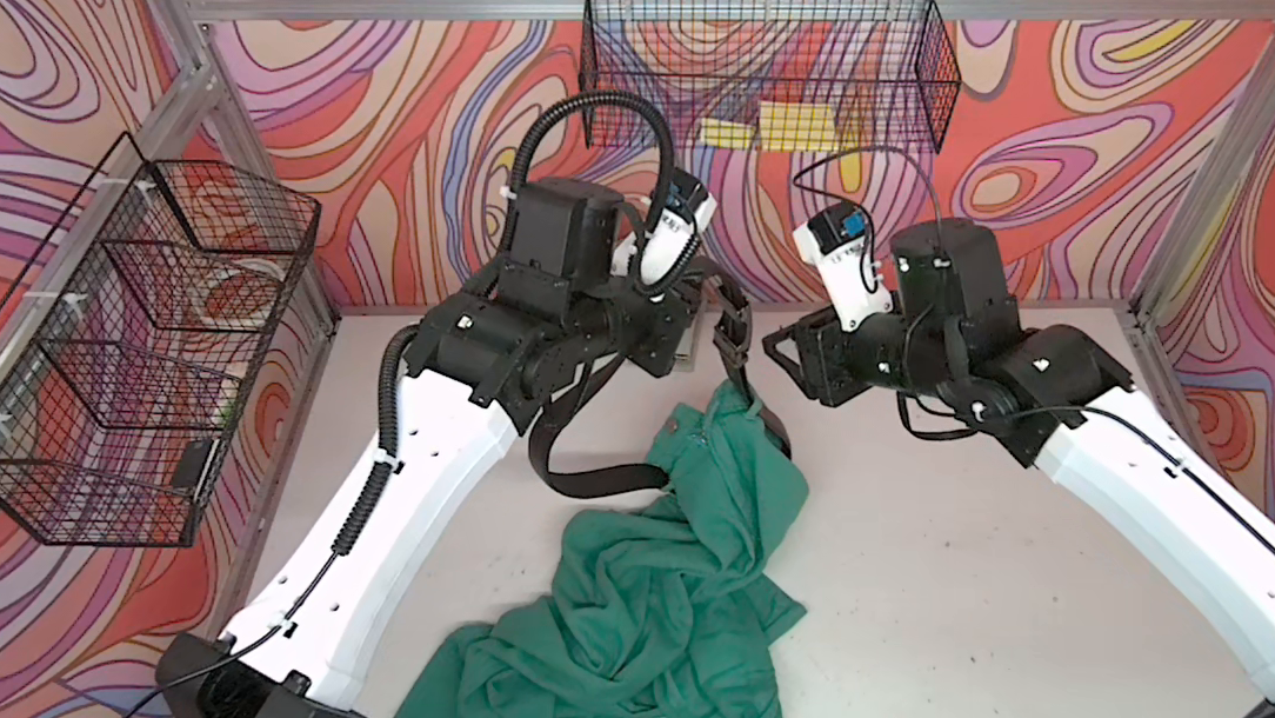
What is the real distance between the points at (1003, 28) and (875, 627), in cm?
68.4
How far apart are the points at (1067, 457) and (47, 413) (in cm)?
77.0
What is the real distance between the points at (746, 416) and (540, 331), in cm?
39.5
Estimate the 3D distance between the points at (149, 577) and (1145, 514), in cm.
91.3
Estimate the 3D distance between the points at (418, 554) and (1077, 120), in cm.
95.4
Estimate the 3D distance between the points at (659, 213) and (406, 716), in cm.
57.8
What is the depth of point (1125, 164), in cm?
110.2
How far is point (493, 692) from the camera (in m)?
0.835
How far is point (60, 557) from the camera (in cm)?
76.4
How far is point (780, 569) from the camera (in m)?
0.954
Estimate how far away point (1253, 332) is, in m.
1.046
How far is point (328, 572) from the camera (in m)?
0.443
